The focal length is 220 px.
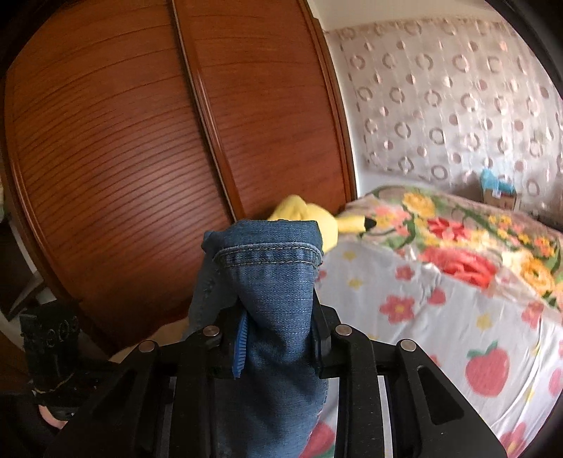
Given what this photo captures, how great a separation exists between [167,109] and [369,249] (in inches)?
27.84

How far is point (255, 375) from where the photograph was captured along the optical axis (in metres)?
0.077

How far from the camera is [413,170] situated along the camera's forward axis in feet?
5.281

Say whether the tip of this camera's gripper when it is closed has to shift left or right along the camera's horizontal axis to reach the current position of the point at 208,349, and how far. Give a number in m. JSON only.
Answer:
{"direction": "left", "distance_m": 0.026}

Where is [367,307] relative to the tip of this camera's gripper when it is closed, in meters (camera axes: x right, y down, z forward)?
(0.134, 0.072, 0.156)

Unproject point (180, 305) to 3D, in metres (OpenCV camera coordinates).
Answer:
(-0.370, 0.280, 0.755)

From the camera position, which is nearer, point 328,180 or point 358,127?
point 328,180

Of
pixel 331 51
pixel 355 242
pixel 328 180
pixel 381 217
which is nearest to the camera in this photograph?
pixel 355 242

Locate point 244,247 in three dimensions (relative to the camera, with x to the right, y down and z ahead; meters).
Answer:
(-0.014, 0.006, 0.095)

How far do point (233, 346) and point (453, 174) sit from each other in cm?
201.1

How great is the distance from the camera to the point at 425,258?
2.172 ft

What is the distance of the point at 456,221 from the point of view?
0.779 metres

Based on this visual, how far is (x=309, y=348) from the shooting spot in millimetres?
83

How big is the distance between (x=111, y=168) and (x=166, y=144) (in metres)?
0.198

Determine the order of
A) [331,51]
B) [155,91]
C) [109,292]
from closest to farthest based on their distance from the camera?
[155,91] < [109,292] < [331,51]

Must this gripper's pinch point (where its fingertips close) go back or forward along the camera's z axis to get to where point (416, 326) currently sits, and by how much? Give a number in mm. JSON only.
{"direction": "forward", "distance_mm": 99}

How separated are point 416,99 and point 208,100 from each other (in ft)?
5.381

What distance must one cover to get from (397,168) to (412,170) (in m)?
0.156

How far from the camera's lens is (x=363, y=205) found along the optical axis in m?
1.034

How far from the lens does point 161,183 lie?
2.034 ft

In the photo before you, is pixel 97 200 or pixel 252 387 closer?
pixel 252 387

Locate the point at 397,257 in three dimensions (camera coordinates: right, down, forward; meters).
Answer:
(0.222, 0.043, 0.350)

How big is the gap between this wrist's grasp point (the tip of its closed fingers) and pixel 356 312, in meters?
0.209

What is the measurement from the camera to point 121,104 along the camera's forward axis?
18.02 inches

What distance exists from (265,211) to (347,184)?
586 mm

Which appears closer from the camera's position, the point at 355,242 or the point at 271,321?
the point at 271,321

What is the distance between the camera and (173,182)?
2.114 ft
